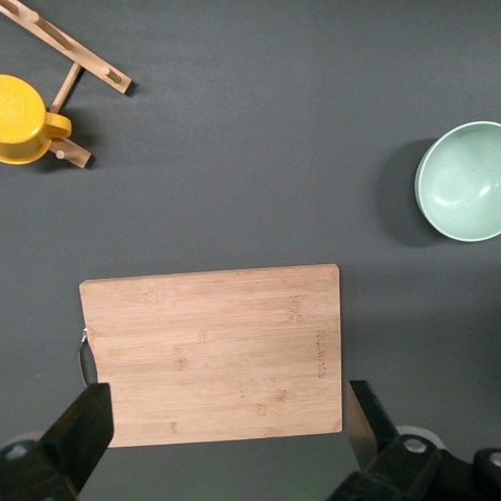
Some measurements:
how far sideways is the wooden board at x=211, y=355 from the tool tip
[millimetres] Use a full sentence. The left/right displacement of the wooden board at x=211, y=355 relative to the tool tip is 50 mm left.
I'd like the distance from the camera to the wooden board at x=211, y=355. [millimetres] Use a full sentence. As far as I can tell, the wooden board at x=211, y=355 is 532 mm from the camera.
